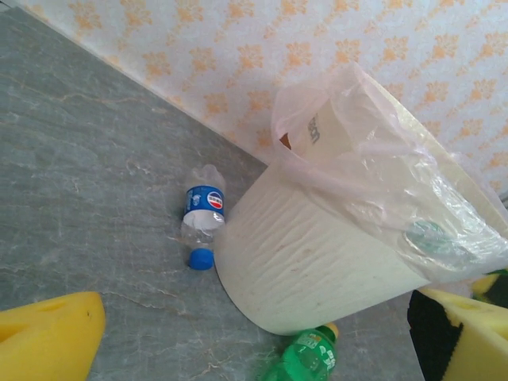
The blue-labelled bottle at (205, 184) and the blue cap at (202, 257) differ in distance from the gripper's fingertips, and the farther object is the blue-labelled bottle.
Vertical direction in the photo, the green bottle at (307, 360) to the blue-labelled bottle at (205, 184): up.
The blue cap at (202, 257), as compared with the green bottle at (307, 360), is found further to the left in the image.
